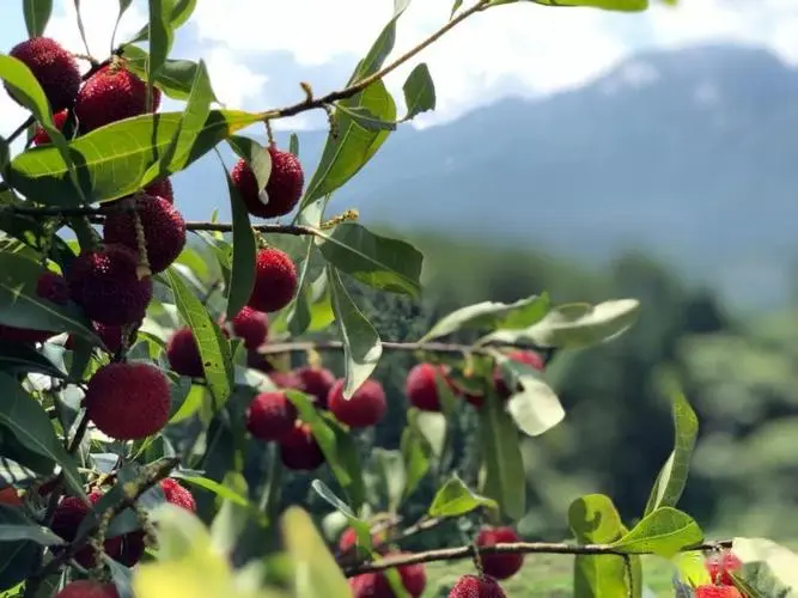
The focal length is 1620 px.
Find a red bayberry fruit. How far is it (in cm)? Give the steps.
Pixel: (111, 97)
Opposite edges: (75, 110), (157, 87)
Apparent size = sqrt((157 - 75)^2 + (110 - 87)^2) = 85 px
Real size ≈ 2.7 cm
Distance from the camera = focal length * real size / apparent size = 1620 * 2.7 / 85 = 51.5 cm
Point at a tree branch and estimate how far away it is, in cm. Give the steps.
Pixel: (505, 550)
Opposite edges: (343, 572), (728, 539)
Apparent size = sqrt((728 - 343)^2 + (572 - 539)^2) = 386 px
Real size ≈ 15.8 cm
Distance from the camera = focal length * real size / apparent size = 1620 * 15.8 / 386 = 66.3 cm
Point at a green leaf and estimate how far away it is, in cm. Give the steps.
Pixel: (115, 157)
Opposite edges: (14, 185), (256, 116)
Apparent size = sqrt((256 - 14)^2 + (185 - 116)^2) = 252 px
Real size ≈ 7.7 cm
Distance from the camera = focal length * real size / apparent size = 1620 * 7.7 / 252 = 49.5 cm
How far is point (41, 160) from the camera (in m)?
0.496
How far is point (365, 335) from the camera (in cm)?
58.4
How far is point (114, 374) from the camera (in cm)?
50.4
